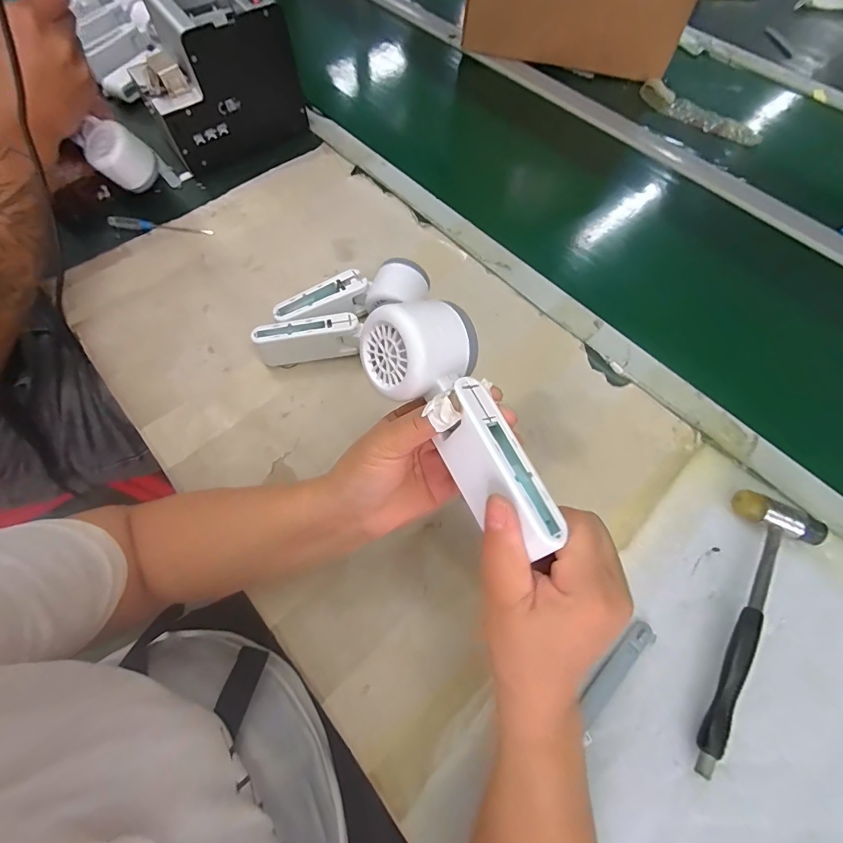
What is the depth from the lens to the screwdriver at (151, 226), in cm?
53.6
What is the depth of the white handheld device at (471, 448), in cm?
24.7
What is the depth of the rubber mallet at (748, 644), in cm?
32.9
